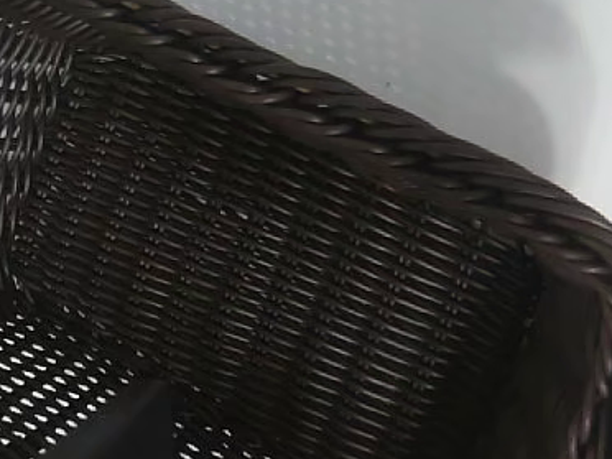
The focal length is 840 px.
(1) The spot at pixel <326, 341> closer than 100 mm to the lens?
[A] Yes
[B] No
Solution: [B]
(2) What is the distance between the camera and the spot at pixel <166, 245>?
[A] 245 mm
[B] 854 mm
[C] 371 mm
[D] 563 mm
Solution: [C]
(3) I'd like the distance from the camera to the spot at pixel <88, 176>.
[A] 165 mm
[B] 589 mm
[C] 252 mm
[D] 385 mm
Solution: [D]
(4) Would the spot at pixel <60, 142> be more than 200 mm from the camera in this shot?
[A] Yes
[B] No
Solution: [A]
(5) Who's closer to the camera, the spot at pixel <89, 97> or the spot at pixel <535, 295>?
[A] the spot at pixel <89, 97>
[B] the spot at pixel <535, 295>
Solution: [B]
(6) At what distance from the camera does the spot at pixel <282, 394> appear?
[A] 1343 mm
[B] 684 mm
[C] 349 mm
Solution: [C]
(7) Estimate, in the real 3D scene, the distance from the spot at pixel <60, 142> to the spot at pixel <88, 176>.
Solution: 21 mm.
